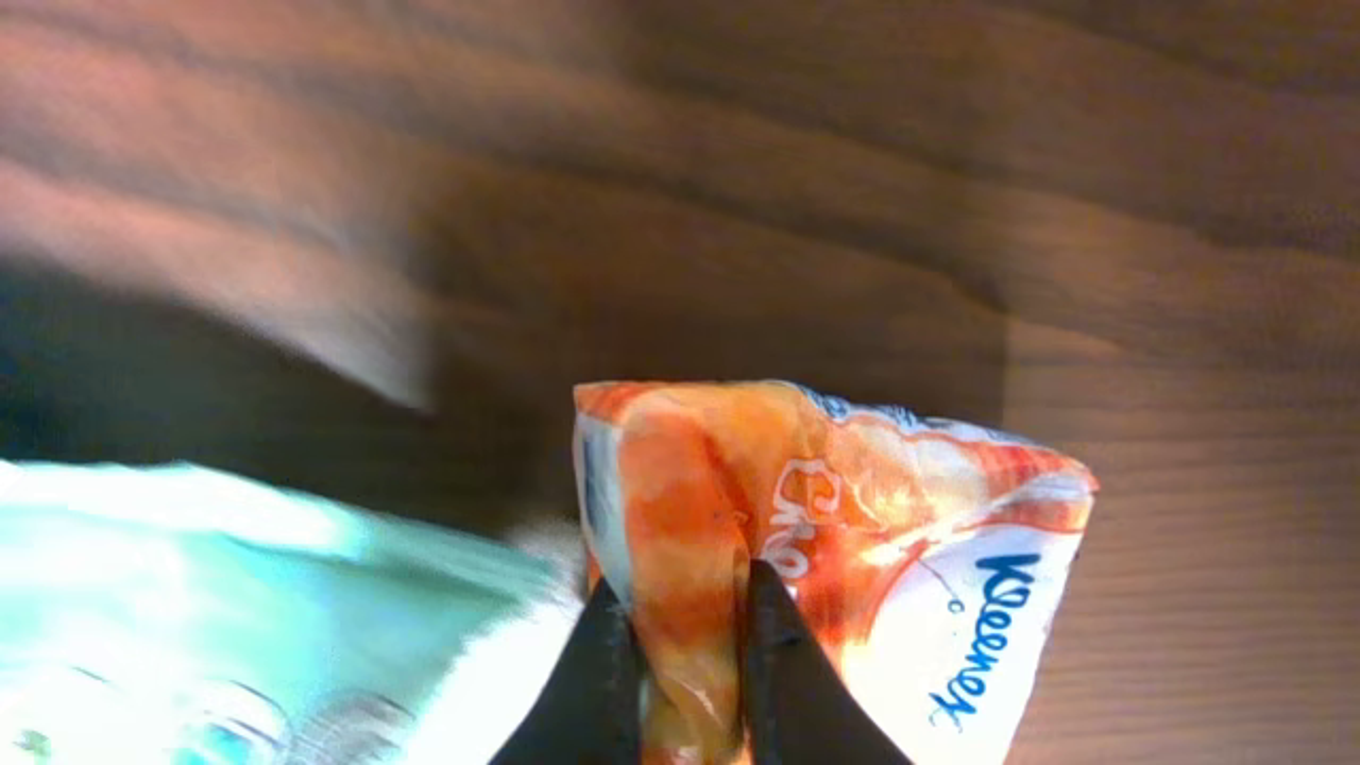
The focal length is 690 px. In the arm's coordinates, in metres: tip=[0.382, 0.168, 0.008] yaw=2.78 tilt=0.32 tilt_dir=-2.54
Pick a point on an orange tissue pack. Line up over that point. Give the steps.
Orange tissue pack: pixel (853, 530)
Going straight down, the gripper lands at: (672, 632)
Offset right in the image ≈ 0.023 m
Offset up in the image ≈ 0.015 m
Image right, in the arm's axes = (cos(yaw), sin(yaw)) = (cos(2.78), sin(2.78)) = (-0.935, 0.354)
Image up, in the arm's axes = (-sin(yaw), cos(yaw)) = (-0.354, -0.935)
Move = offset right × image right + offset up × image up = 0.023 × (-0.935, 0.354) + 0.015 × (-0.354, -0.935) = (-0.027, -0.006) m
New position = tip + move = (0.382, 0.168) + (-0.027, -0.006) = (0.355, 0.162) m
Distance to move = √((-0.027)² + (-0.006)²) = 0.028 m
Lined up before the move (within 0.02 m)? 0.028 ≥ 0.02, so no
